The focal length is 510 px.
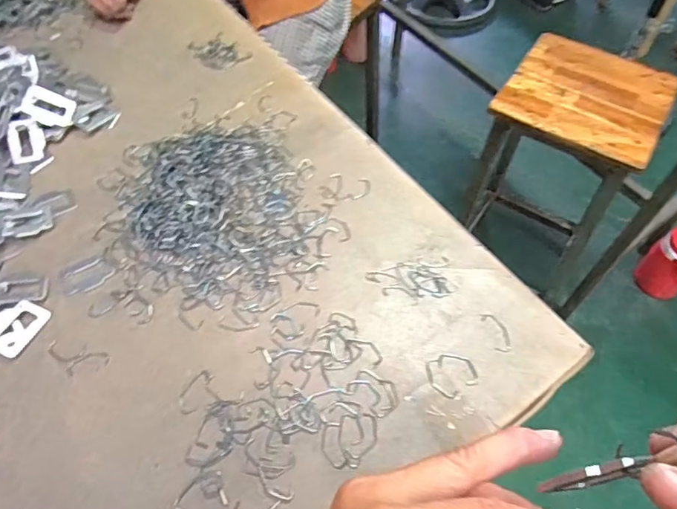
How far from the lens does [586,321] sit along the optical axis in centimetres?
135.4

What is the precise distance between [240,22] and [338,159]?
33.7cm

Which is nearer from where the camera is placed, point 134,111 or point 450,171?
point 134,111

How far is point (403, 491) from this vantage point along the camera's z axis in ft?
0.645

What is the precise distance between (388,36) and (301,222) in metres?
1.738

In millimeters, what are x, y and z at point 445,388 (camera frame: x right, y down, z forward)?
(101, 126, 481)

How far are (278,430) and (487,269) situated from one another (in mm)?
275

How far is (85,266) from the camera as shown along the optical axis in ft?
1.819

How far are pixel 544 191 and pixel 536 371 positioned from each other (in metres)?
1.384

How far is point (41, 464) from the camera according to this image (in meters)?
0.439

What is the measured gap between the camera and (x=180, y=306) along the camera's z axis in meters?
0.526

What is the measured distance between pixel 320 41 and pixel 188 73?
369mm

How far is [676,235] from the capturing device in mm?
1343

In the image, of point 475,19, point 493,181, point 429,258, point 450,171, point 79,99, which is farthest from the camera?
point 475,19

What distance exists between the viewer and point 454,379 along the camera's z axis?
48.6cm

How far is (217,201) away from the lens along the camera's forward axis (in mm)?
596

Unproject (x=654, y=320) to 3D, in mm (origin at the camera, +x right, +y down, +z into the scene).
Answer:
(902, 189, 1438)

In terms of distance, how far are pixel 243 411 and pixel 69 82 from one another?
0.536 m

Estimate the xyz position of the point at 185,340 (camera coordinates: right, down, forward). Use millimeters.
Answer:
(-150, 85, 504)

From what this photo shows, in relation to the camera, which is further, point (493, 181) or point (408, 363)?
point (493, 181)

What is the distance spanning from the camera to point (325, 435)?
455 mm

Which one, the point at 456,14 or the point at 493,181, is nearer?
the point at 493,181

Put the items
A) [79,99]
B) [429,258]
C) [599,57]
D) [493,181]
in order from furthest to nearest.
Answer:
[493,181], [599,57], [79,99], [429,258]
